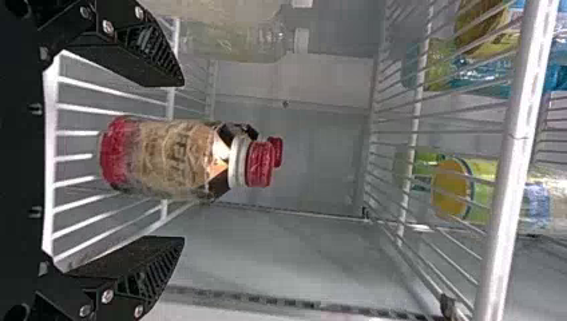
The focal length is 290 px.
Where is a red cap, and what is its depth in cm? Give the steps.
Position in the image: (261, 157)
Edge pixels: (258, 186), (262, 143)
Apparent size = √((262 − 258)² + (186 − 143)²) = 43 px
Actual size ≈ 3.5 cm
Depth = focal length × actual size / apparent size = 290 × 3.5 / 43 = 23.6 cm
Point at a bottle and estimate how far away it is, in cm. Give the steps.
Position in the image: (178, 159)
Edge pixels: (188, 199), (193, 120)
Apparent size = √((193 − 188)² + (199 − 120)²) = 79 px
Actual size ≈ 6.3 cm
Depth = focal length × actual size / apparent size = 290 × 6.3 / 79 = 23.1 cm
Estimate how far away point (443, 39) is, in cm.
28.9
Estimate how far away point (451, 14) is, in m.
0.28
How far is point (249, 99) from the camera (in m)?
0.51
